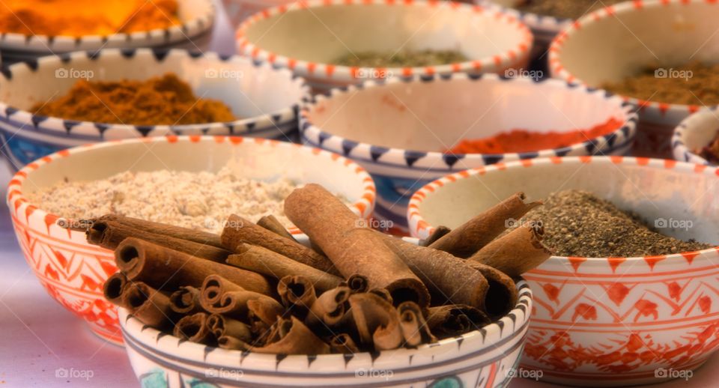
Depth to the dark ground pepper, please. Use inches.
23.7

Depth estimate for the brown ground spice seen at [137, 103], please. Use inches.
30.3

Which is nearer to us in this shot, the ceramic bowl seen at [190, 154] or the cinnamon stick seen at [179, 267]?
cinnamon stick

Answer this for the image: the point at [126, 43] closer to the camera than the bundle of cinnamon sticks?
no

Report the depth value at the point at [530, 132]. Use inches.
31.6

Tell me how far into the scene the point at [588, 49] sits, measured from the camera. Use inches.
35.5

How far would I have to move to get from the ceramic bowl seen at [190, 154] to the dark ground pepper seen at [600, 229] in a straight line? Use inches.
7.9

